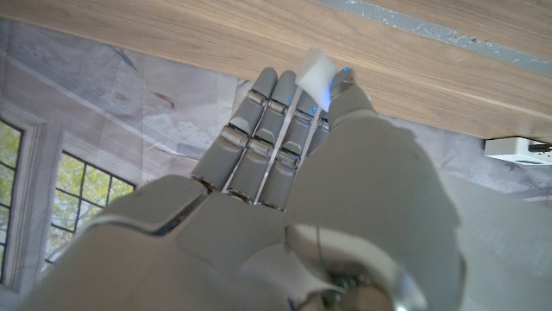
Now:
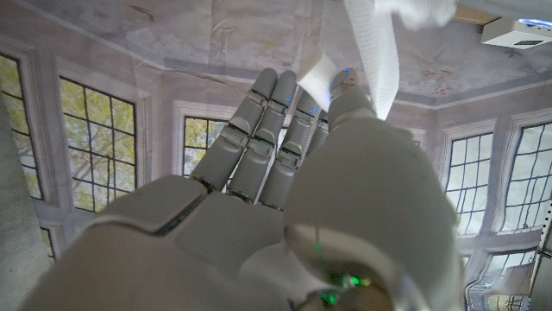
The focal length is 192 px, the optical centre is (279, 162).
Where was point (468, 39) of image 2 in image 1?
[473, 149]
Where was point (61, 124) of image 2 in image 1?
[50, 199]
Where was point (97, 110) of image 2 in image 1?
[93, 188]
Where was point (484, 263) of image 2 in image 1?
out of view
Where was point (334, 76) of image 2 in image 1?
moved
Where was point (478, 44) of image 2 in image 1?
[482, 155]
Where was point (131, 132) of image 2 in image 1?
hidden
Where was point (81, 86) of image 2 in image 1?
[83, 163]
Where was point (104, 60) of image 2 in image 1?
[115, 139]
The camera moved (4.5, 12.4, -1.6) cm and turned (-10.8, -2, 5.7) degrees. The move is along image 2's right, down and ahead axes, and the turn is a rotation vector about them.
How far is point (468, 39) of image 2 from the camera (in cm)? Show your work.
Match in image 1: (473, 149)
Lens distortion: small, but non-square pixels can throw off triangulation
Depth by eye ≈ 53.4 cm
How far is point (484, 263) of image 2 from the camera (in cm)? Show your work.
Match in image 1: out of view, so can't triangulate
Depth by eye ≈ 62.7 cm
